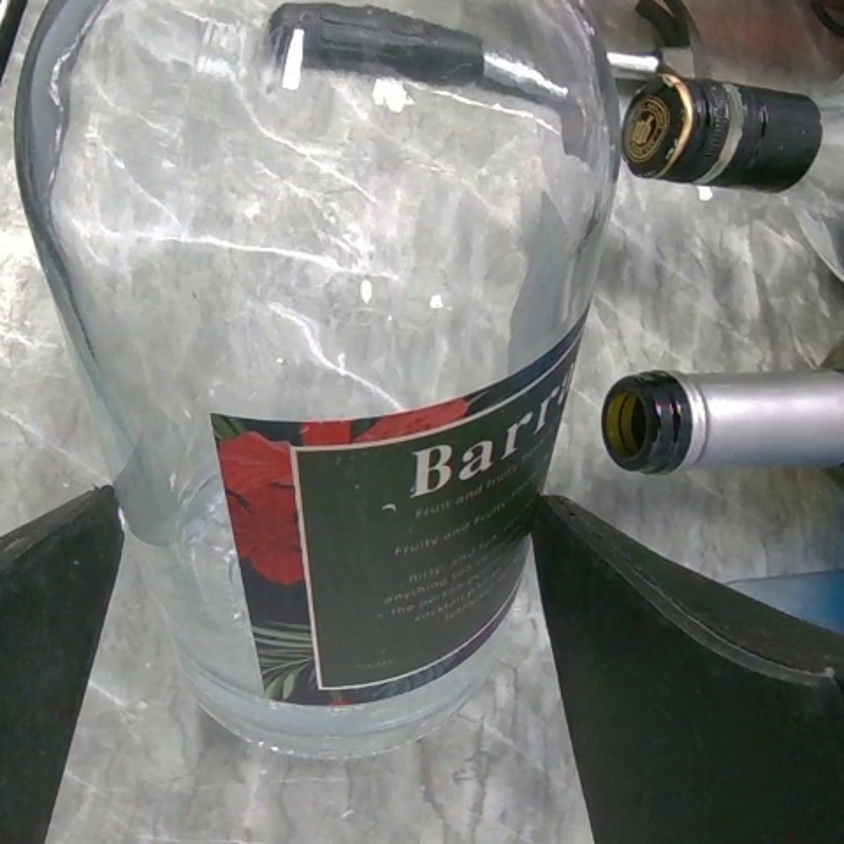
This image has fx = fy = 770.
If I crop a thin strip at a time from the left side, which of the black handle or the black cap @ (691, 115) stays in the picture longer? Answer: The black cap.
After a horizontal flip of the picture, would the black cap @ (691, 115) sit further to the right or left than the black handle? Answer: Left.
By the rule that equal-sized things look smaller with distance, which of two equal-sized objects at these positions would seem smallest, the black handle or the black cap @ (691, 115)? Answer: The black cap.
